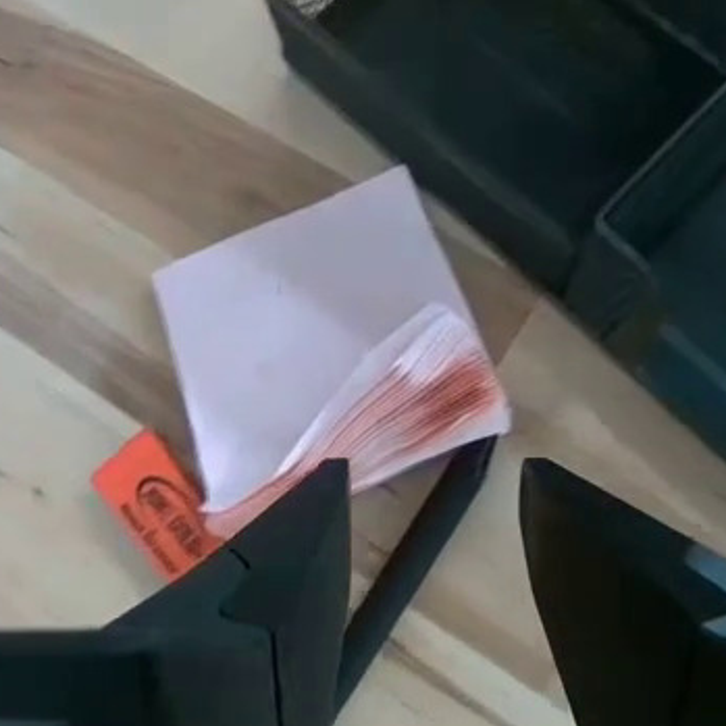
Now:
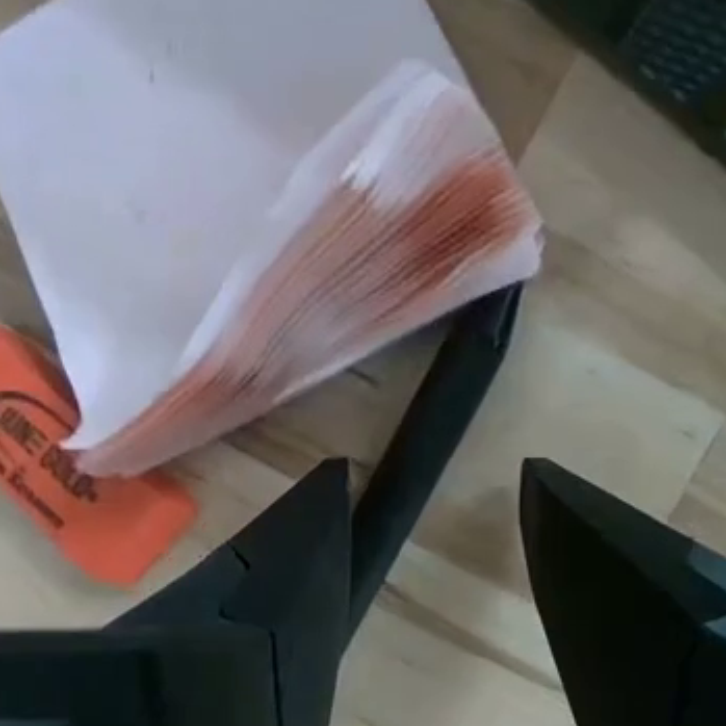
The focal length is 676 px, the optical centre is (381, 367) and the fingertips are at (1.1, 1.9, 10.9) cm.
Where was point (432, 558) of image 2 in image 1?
[425, 621]
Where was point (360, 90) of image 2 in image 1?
[408, 311]
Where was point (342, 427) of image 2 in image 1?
[372, 522]
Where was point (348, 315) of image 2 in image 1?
[389, 443]
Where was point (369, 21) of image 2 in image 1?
[415, 275]
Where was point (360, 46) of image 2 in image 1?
[410, 288]
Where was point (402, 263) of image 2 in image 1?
[424, 415]
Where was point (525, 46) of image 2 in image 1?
[508, 293]
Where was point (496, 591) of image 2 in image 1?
[469, 652]
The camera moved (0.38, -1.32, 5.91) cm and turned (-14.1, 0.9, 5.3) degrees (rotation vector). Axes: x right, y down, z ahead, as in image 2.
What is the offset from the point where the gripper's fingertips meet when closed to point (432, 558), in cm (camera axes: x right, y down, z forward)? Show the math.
Same point in image 1: (425, 621)
Lens distortion: small
Corrected for the turn = (425, 621) rotated by (14.1, -0.9, -5.3) degrees = (427, 440)
Shift in y = 440 - 558 = -118 px
Pixels from centre = 440 - 367 = 73 px
Depth = (focal length * move down - pixels from centre * move ahead) / shift = (676 * (-1.32) - 73 * 5.91) / (-118) = (-892.32 - 431.43) / (-118) = -1323.75 / (-118) = 11.2 cm
Right of the camera = (x - centre x) * depth / focal length = (432 - 381) * 11.2 / 676 = 0.8 cm
Down from the camera = (y - centre y) * depth / focal length = (558 - 367) * 11.2 / 676 = 3.2 cm
From the fingertips = (right, down, depth) - fingertips = (0.8, 3.2, 11.2) - (1.1, 1.9, 10.9) = (-0.3, 1.3, 0.3) cm
Would the fingertips close on that exact spot? maybe
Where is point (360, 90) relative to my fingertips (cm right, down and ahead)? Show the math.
Same point in image 1: (408, 311)
Lens distortion: small
Corrected for the turn = (408, 311) rotated by (14.1, -0.9, -5.3) degrees = (385, 135)
Shift in y = 135 - 90 = 45 px
Pixels from centre = 135 - 367 = -232 px
Depth = (focal length * move down - pixels from centre * move ahead) / shift = (676 * (-1.32) - (-232) * 5.91) / 45 = (-892.32 - (-1371.12)) / 45 = 478.8 / 45 = 10.6 cm
Right of the camera = (x - centre x) * depth / focal length = (360 - 381) * 10.6 / 676 = -0.3 cm
Down from the camera = (y - centre y) * depth / focal length = (90 - 367) * 10.6 / 676 = -4.3 cm
From the fingertips = (right, down, depth) - fingertips = (-0.3, -4.3, 10.6) - (1.1, 1.9, 10.9) = (-1.4, -6.2, -0.3) cm
Would the fingertips close on that exact spot? no
